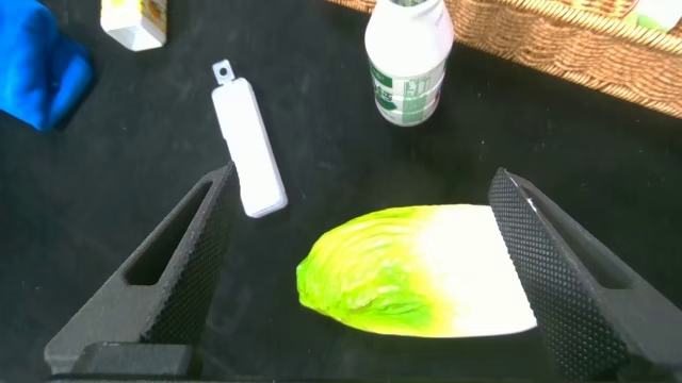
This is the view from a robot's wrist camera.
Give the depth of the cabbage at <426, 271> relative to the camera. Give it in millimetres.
Approximately 211 mm
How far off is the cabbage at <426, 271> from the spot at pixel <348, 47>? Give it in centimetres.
Approximately 21.1 cm
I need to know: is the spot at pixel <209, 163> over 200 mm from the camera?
Yes
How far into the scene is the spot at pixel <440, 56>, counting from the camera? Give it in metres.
Approximately 0.197 m
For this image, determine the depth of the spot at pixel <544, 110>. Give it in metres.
Approximately 0.271 m
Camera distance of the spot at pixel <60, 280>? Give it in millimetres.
Approximately 329 mm
